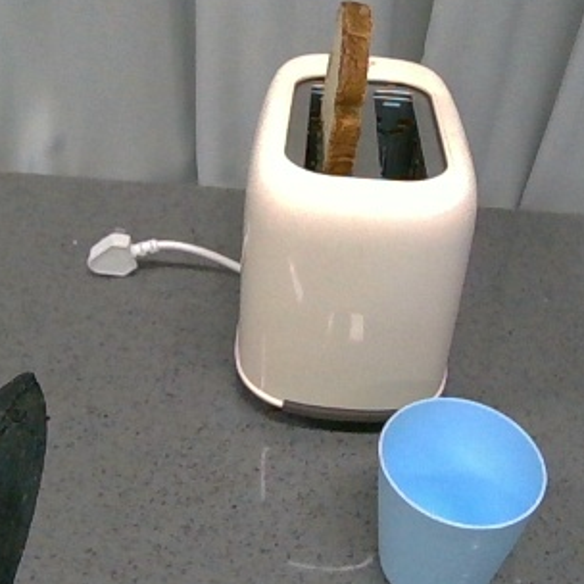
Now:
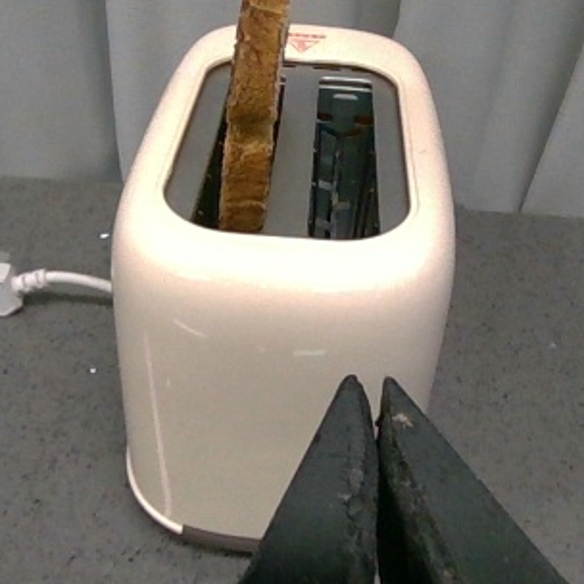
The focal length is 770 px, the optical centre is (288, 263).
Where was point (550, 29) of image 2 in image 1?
[539, 62]
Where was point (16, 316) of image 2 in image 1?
[132, 276]
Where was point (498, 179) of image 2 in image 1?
[501, 181]
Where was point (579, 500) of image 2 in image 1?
[566, 399]
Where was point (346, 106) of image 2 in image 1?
[392, 111]
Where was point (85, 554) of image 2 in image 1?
[209, 425]
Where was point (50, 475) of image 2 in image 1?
[176, 377]
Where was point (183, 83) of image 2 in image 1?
[282, 88]
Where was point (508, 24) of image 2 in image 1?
[507, 57]
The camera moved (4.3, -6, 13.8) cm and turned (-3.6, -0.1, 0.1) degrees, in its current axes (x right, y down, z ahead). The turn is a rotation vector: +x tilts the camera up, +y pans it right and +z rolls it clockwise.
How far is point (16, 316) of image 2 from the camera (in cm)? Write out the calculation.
Match in image 1: (132, 276)
Lens distortion: small
Corrected for the turn = (132, 276) rotated by (3.6, 0.1, -0.1) degrees = (133, 228)
Shift in x = 133 − 16 = 117 px
Pixels from centre = 133 − 288 = -155 px
Depth = (focal length × move right − pixels from centre × move ahead) ÷ shift = (770 × 4.3 − (-155) × 13.8) ÷ 117 = (3311 − (-2139)) ÷ 117 = 5450 ÷ 117 = 46.6 cm
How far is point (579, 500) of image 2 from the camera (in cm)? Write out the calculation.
Match in image 1: (566, 399)
Lens distortion: small
Corrected for the turn = (566, 399) rotated by (3.6, 0.1, -0.1) degrees = (565, 349)
Shift in y = 349 − 500 = -151 px
Pixels from centre = 349 − 263 = 86 px
Depth = (focal length × move down − pixels from centre × move ahead) ÷ shift = (770 × (-6) − 86 × 13.8) ÷ (-151) = (-4620 − 1186.8) ÷ (-151) = -5806.8 ÷ (-151) = 38.5 cm
